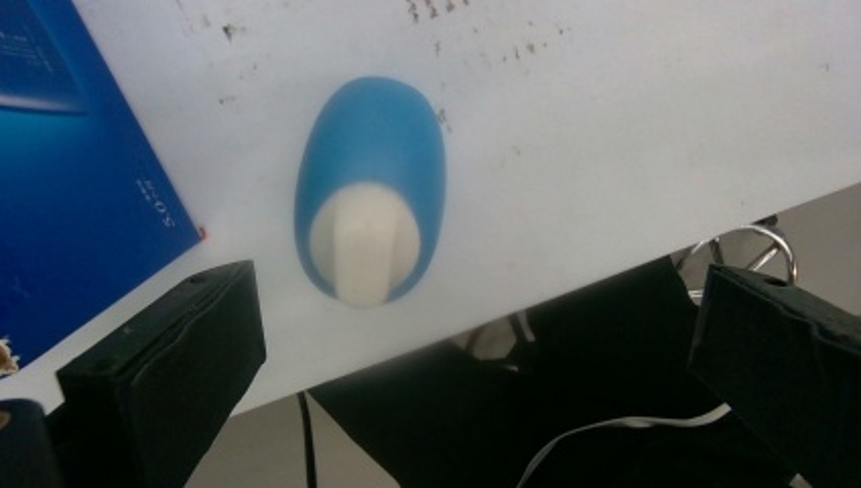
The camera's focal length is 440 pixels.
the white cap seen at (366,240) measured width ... 33 mm
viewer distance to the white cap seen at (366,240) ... 124 mm
